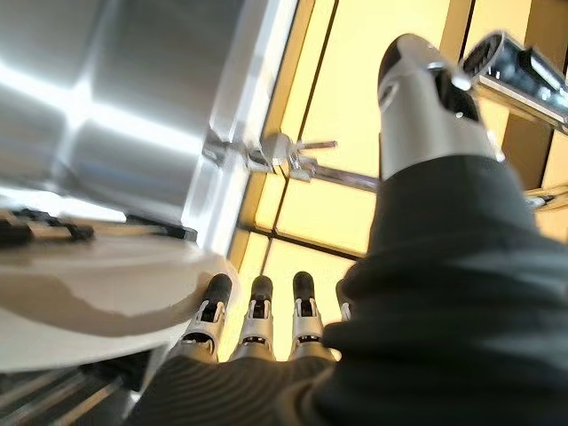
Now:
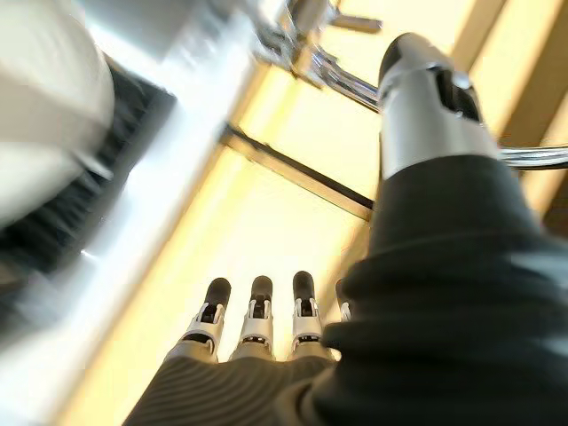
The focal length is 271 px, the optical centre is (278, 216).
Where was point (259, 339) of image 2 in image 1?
on the gripper
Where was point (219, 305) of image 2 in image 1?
on the gripper
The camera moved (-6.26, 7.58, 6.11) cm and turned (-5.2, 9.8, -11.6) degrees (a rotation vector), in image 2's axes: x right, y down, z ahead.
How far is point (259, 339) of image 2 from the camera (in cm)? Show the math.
In image 1: it moves with the camera, so can't triangulate
Estimated depth ≈ 9.7 cm
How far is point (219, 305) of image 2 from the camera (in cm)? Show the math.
In image 1: it moves with the camera, so can't triangulate
Estimated depth ≈ 11.6 cm
